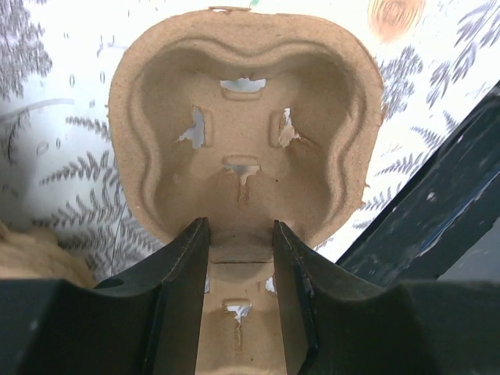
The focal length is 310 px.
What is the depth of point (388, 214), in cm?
26.7
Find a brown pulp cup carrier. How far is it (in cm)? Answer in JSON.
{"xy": [261, 169], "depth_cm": 17.8}
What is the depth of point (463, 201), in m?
0.281
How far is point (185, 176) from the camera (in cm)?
16.2
